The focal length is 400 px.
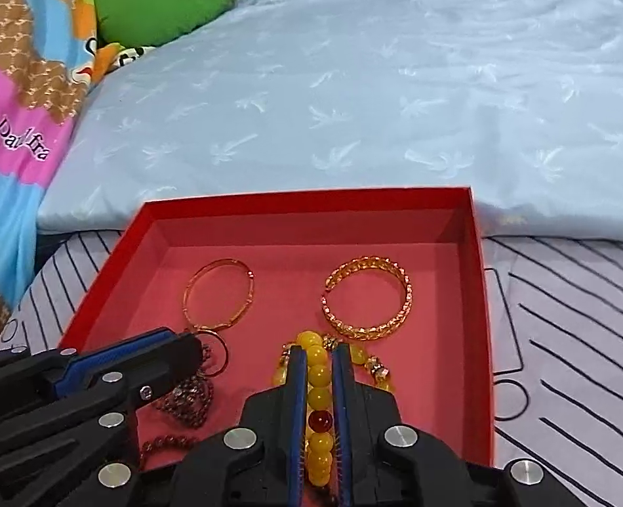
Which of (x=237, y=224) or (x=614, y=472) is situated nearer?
(x=614, y=472)

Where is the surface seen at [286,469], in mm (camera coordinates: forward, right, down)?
(72, -5, 43)

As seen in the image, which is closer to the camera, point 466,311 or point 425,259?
point 466,311

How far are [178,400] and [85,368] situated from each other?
10.7 centimetres

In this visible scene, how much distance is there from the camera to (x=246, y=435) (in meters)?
0.078

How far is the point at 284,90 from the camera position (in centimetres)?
40.9

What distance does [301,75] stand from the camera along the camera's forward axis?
0.429 meters

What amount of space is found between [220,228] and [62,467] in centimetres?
24.0

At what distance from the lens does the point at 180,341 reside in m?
0.147

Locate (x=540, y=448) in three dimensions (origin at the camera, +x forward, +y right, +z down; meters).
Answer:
(0.159, 0.112, 0.095)

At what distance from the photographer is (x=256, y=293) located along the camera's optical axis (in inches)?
10.61

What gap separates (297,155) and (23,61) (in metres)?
0.478

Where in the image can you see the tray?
(480,343)

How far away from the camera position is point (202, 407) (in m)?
0.214

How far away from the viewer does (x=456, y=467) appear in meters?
0.067

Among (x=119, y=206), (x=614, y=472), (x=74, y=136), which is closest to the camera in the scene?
(x=614, y=472)

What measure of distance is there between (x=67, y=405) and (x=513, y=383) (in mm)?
199

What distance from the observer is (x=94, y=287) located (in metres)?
0.241
